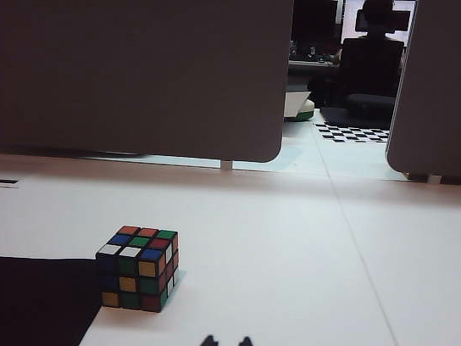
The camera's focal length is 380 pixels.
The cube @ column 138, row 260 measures seven centimetres across.
